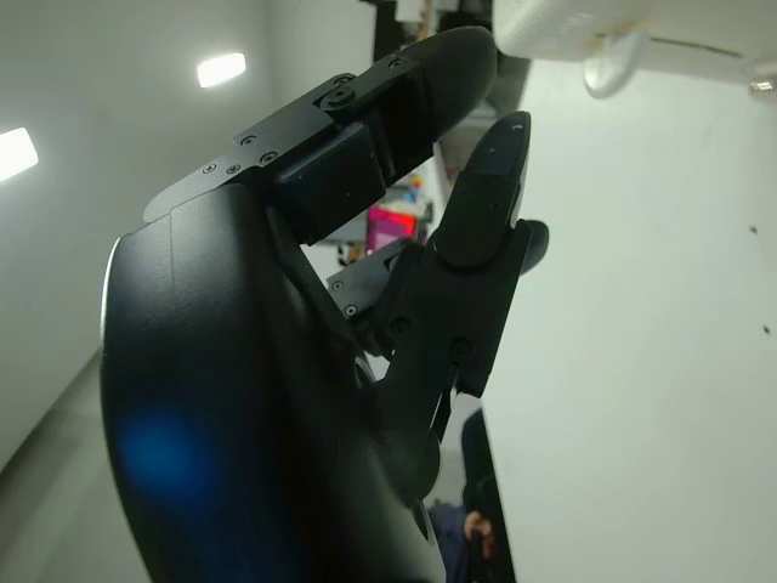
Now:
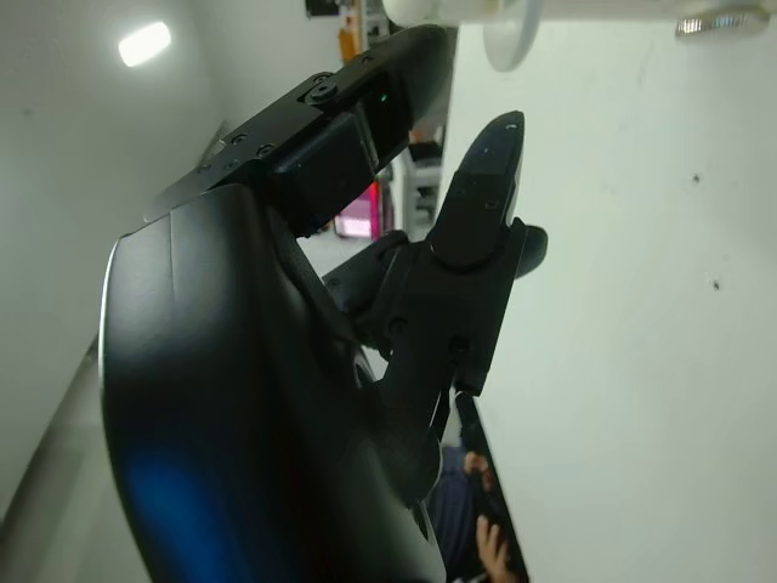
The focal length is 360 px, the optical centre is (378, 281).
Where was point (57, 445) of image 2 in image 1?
[55, 428]
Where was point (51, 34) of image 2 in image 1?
[140, 48]
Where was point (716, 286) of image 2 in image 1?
[767, 330]
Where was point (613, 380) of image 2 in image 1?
[651, 427]
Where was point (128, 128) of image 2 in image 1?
[191, 141]
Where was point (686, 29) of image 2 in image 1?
[759, 89]
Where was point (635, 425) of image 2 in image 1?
[670, 475]
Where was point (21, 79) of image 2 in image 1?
[105, 82]
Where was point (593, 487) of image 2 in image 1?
[614, 543]
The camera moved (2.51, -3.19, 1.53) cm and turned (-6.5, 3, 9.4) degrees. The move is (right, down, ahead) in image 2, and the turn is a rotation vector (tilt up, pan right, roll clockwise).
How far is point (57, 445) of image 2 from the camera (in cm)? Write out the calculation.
Match in image 1: (55, 428)
Lens distortion: small
Without the rotation = (55, 428) rotated by (6.5, -3, -9.4) degrees = (62, 439)
Shift in y = 439 − 445 = -6 px, too small to triangulate
Depth by eye ≈ 262.2 cm
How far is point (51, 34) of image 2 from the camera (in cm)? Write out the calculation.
Match in image 1: (140, 48)
Lens distortion: too large to triangulate
Depth by eye ≈ 245.3 cm
